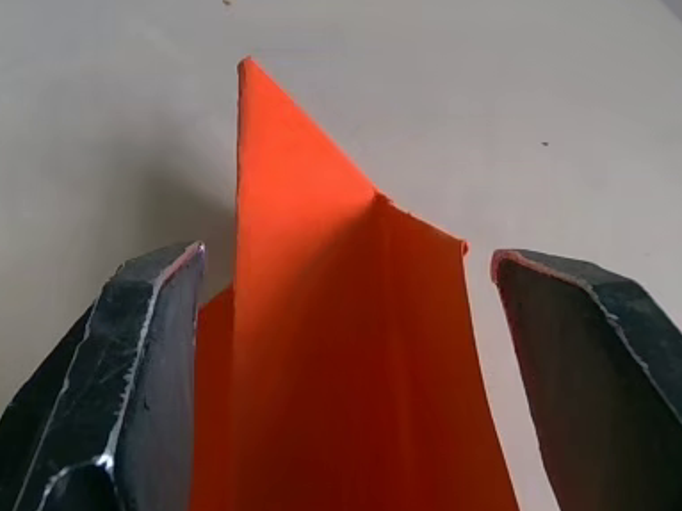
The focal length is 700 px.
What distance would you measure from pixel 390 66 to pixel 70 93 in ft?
0.303

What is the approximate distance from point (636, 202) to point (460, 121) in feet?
0.174

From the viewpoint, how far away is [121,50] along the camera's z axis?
190mm

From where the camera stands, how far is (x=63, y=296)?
142mm

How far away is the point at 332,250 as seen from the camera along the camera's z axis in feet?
0.464

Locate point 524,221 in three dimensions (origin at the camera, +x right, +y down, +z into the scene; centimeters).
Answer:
(4.6, -0.9, 17.7)

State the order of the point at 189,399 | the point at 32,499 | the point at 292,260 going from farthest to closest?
the point at 292,260, the point at 189,399, the point at 32,499

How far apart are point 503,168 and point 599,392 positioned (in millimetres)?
118

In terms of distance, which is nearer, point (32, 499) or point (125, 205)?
point (32, 499)

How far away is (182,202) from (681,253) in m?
0.129

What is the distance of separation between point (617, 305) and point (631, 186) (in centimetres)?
13.4

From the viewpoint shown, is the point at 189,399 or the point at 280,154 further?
the point at 280,154

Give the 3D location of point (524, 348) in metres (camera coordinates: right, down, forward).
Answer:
(0.026, 0.013, 0.101)

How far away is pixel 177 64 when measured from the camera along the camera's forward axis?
19.1 cm

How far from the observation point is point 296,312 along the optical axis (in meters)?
0.125

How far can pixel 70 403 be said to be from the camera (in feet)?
0.216

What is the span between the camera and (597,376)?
0.078 m

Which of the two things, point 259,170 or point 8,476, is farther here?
point 259,170

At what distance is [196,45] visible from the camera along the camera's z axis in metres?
0.197

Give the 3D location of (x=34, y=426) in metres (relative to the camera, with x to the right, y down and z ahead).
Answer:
(-0.028, 0.016, 0.064)

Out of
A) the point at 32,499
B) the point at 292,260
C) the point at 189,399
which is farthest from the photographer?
the point at 292,260

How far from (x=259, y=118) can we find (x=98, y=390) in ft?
0.292

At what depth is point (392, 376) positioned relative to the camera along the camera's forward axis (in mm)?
128
